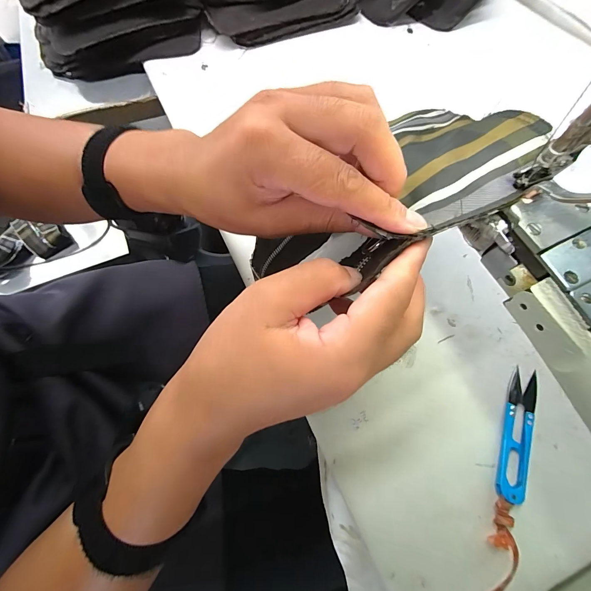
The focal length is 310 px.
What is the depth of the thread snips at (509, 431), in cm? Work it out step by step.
Endpoints: (532, 372), (516, 505)
Actual span ≈ 10.4 cm
Span in the image = √((532 − 516)² + (505 − 372)²) = 134 px
Depth = focal length × actual span / span in the image = 310 × 10.4 / 134 = 24.1 cm
